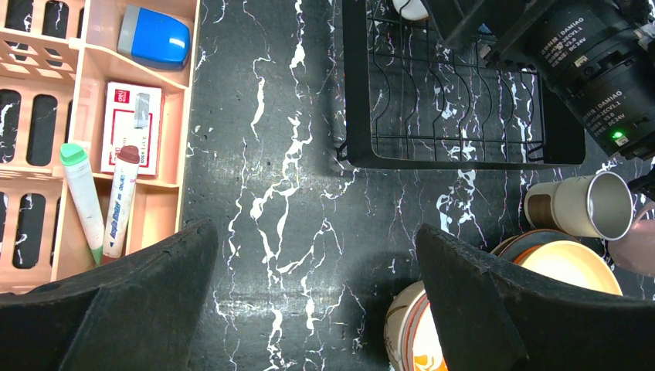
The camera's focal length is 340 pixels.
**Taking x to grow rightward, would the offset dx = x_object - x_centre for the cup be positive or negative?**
Positive.

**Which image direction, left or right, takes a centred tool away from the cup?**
Left.

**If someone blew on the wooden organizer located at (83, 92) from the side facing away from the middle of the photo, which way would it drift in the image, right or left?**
Right.

